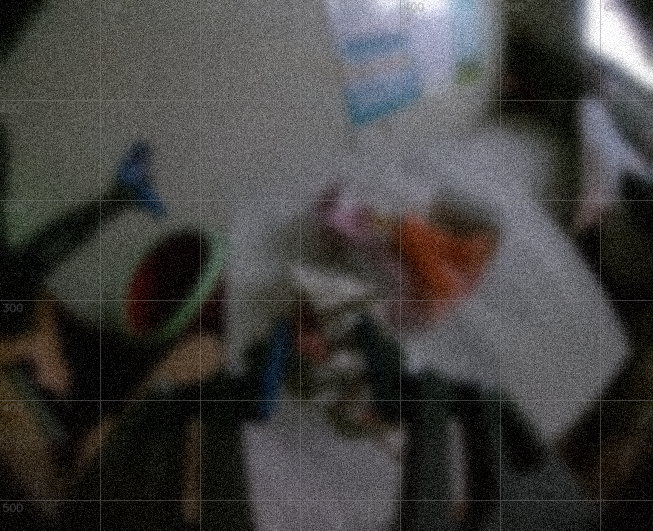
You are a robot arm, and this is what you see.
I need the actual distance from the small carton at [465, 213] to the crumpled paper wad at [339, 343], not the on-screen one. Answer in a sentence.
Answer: Measured point to point, the small carton at [465, 213] and the crumpled paper wad at [339, 343] are 10.0 inches apart.
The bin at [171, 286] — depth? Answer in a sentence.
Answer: The picture puts the bin at [171, 286] at a depth of 18.6 inches.
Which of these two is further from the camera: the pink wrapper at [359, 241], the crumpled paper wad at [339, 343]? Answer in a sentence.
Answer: Comparing the pink wrapper at [359, 241] with the crumpled paper wad at [339, 343], the object at greater depth is the pink wrapper.
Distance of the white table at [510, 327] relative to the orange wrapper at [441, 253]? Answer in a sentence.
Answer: The segment joining the orange wrapper at [441, 253] and the white table at [510, 327] has a length of 4.9 inches.
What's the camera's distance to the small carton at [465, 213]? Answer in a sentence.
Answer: The distance from the camera to the small carton at [465, 213] is 10.8 inches.
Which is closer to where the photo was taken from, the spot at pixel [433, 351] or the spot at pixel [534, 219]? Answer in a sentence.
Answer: For the spot at pixel [433, 351] versus the spot at pixel [534, 219], closer to the camera is the spot at pixel [433, 351].
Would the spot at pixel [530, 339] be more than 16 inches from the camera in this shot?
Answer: No.
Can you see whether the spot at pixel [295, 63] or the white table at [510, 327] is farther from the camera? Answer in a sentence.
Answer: Between the spot at pixel [295, 63] and the white table at [510, 327], the one lying at greater depth is the spot at pixel [295, 63].
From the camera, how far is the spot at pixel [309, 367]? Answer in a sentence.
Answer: The depth at the spot at pixel [309, 367] is 3.9 inches.
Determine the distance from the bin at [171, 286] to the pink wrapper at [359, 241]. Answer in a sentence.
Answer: The bin at [171, 286] and the pink wrapper at [359, 241] are 17.1 inches apart.
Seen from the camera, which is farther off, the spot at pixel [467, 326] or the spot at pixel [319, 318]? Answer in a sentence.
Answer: Of the spot at pixel [467, 326] and the spot at pixel [319, 318], the more distant from the viewpoint is the spot at pixel [467, 326].
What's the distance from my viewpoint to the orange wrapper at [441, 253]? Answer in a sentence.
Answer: Looking through the camera, the orange wrapper at [441, 253] is about 9.8 inches away.
